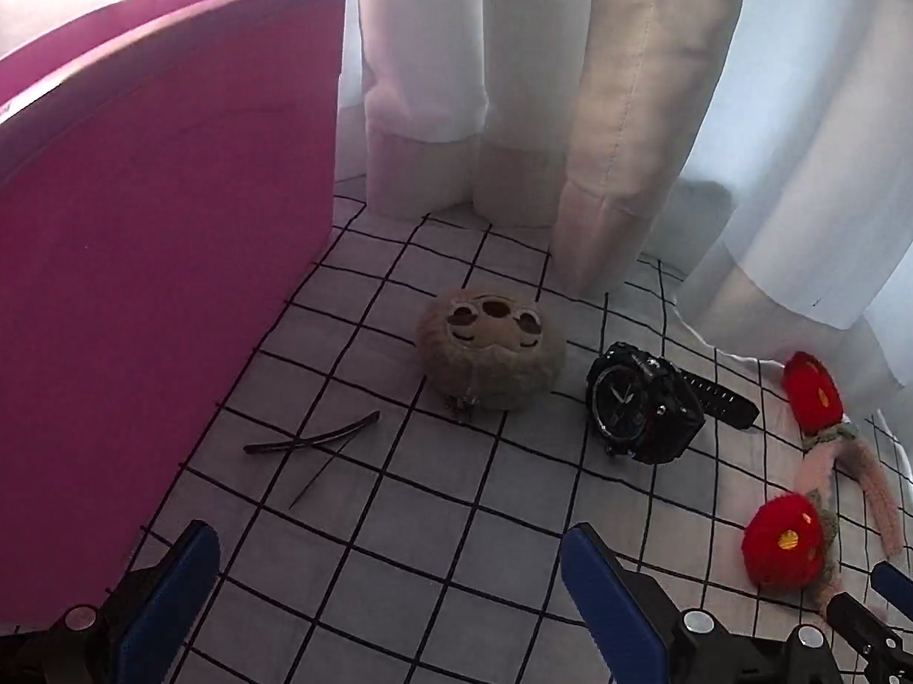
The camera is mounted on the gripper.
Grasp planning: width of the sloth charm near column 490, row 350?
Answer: 74 mm
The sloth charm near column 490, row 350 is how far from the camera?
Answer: 207 mm
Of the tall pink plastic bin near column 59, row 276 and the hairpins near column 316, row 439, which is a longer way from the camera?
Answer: The hairpins
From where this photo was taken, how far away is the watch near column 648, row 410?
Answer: 188 mm
